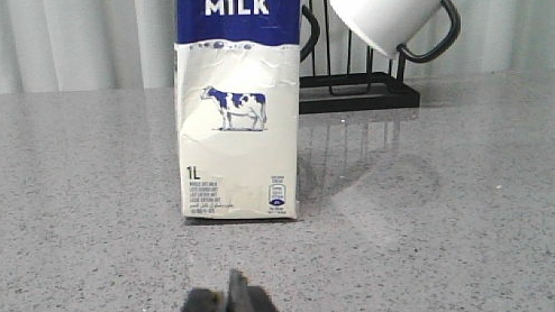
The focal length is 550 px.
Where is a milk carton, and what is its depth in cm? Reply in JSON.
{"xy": [237, 86], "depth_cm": 32.3}
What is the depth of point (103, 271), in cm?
31.3
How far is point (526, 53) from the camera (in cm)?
76.1
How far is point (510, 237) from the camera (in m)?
0.33
